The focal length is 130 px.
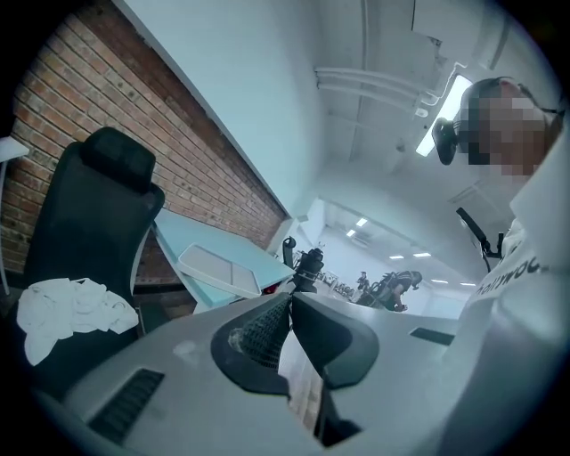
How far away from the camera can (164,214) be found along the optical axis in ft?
2.18

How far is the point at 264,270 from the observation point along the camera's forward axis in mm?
893

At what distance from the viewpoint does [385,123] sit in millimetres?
1424

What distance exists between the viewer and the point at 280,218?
2.52m

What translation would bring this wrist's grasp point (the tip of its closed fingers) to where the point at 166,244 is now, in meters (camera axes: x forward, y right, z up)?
(0.324, -0.494, -0.015)

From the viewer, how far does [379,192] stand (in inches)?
90.40

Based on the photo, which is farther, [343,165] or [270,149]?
[343,165]

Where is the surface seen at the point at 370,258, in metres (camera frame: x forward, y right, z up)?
(5.347, 3.707, -1.389)

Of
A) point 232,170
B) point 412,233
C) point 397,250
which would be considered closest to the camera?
point 232,170

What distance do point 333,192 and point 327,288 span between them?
14.717ft

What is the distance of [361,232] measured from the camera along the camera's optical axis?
518.5 centimetres

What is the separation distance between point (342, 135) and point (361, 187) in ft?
3.42

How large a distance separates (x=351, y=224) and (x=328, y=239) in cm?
128.8

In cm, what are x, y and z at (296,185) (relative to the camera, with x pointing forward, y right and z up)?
(207.0, 14.1, 66.0)

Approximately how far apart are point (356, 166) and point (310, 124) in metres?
1.53

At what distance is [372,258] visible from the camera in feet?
17.47

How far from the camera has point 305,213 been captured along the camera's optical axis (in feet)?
8.36

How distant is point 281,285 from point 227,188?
3.734ft

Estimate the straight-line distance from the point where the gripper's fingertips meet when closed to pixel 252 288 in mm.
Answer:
445

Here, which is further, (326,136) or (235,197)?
(326,136)

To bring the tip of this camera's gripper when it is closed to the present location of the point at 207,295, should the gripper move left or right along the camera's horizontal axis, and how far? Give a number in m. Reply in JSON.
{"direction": "left", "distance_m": 0.241}

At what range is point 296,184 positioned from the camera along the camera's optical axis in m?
2.05

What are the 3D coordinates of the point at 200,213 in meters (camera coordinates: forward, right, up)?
(1.031, -0.734, 0.121)

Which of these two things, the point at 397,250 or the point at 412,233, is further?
the point at 397,250

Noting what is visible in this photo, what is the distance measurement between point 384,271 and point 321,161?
18.114 ft

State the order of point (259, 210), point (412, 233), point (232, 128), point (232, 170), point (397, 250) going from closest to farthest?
1. point (232, 128)
2. point (232, 170)
3. point (259, 210)
4. point (412, 233)
5. point (397, 250)

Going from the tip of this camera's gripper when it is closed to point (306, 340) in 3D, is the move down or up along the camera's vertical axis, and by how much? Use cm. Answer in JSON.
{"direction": "down", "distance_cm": 3.2}
